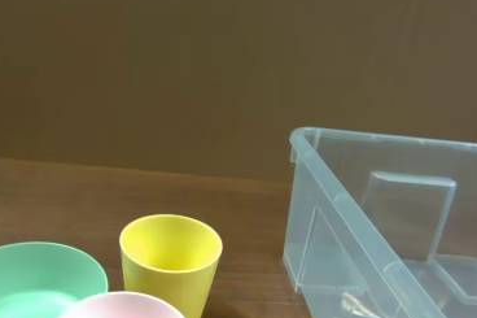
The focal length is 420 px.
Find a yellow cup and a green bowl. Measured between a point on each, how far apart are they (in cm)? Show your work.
Yellow cup: at (170, 243), depth ~ 35.1 cm
Green bowl: at (5, 293), depth ~ 35.0 cm
Difference in the image plane ~ 14.4 cm
Depth difference = 35.1 - 35.0 = 0.1 cm
Straight-line distance = sqrt(difference in the image plane**2 + depth difference**2) = sqrt(14.4**2 + 0.1**2) = 14.4 cm
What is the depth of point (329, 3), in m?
0.513
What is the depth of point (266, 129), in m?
0.593
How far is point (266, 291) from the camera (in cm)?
40.2
